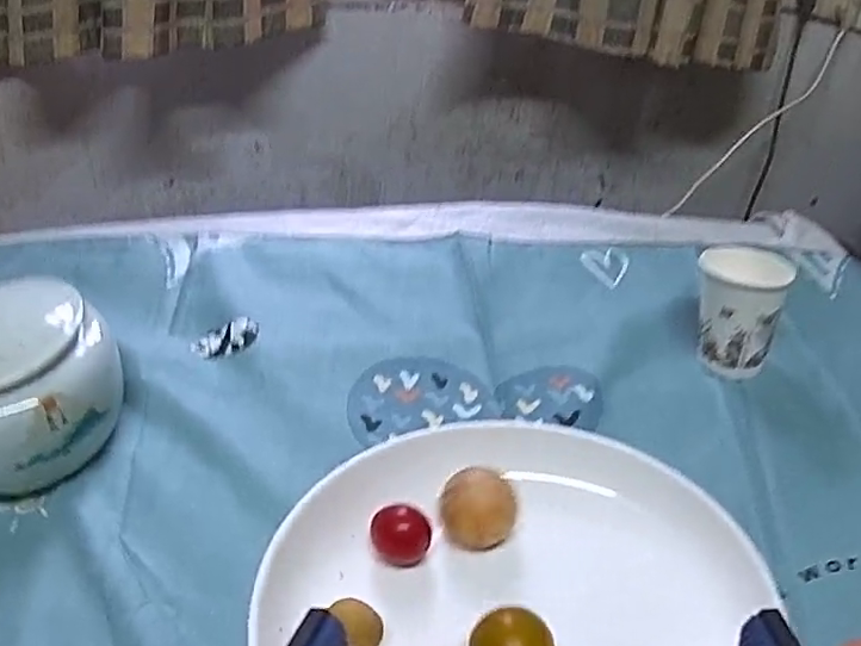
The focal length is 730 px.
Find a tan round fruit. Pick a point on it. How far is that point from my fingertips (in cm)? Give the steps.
Where the fingertips would meet: at (539, 620), depth ~ 13.1 cm
Tan round fruit: at (476, 509), depth ~ 37.1 cm
Forward = object depth - fingertip depth = 37.1 - 13.1 = 24.0 cm
Right of the fingertips ~ -3.2 cm
Down from the fingertips ~ 0.6 cm
Distance = sqrt(forward**2 + right**2 + down**2) = sqrt(24.0**2 + (-3.2)**2 + 0.6**2) = 24.2 cm
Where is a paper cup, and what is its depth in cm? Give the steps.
Pixel: (744, 312)
Edge pixels: (747, 247), (747, 377)
Size in pixels = 377 - 247 = 130 px
True size ~ 9.8 cm
Distance = focal length * true size / size in pixels = 730 * 9.8 / 130 = 55.0 cm
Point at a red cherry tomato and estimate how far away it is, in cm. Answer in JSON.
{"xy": [401, 533], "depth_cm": 35.3}
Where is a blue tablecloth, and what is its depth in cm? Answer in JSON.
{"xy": [124, 581], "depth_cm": 32.3}
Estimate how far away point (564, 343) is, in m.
0.529
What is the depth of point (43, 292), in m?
0.359
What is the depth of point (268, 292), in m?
0.518
